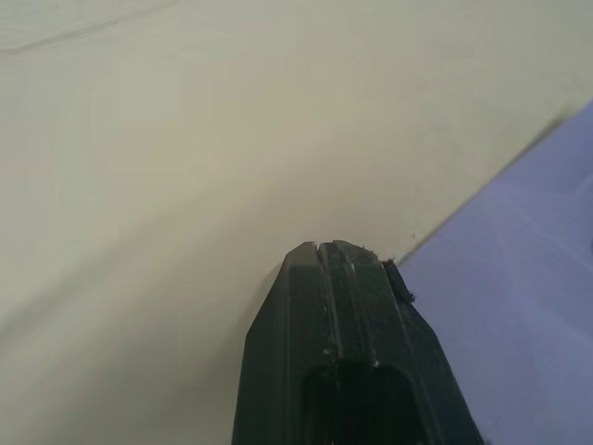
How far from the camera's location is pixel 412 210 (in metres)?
0.109

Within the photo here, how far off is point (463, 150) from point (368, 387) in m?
0.109

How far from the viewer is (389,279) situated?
0.229ft

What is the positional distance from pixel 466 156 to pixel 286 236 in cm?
7.8

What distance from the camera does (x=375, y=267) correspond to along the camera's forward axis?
0.236 feet

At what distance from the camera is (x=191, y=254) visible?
0.100 m

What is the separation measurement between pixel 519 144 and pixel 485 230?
58mm

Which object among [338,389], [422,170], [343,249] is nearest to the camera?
[338,389]

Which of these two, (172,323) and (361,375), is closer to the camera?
(361,375)

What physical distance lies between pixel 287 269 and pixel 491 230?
69 millimetres

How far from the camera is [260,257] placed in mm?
101

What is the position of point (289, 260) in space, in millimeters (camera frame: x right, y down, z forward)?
(-2, 8, 77)

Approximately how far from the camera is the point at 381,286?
0.067 metres

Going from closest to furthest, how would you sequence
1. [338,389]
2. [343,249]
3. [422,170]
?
[338,389]
[343,249]
[422,170]

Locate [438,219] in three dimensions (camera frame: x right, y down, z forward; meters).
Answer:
(0.042, -0.001, 0.107)

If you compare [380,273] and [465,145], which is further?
[465,145]

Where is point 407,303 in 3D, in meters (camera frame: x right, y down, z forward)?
(0.020, 0.015, 0.065)

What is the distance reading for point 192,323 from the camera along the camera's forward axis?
89 mm

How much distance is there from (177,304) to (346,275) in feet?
0.152

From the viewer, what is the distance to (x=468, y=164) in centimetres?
13.2

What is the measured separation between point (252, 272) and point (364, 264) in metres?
0.036

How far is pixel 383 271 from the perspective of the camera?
0.071m
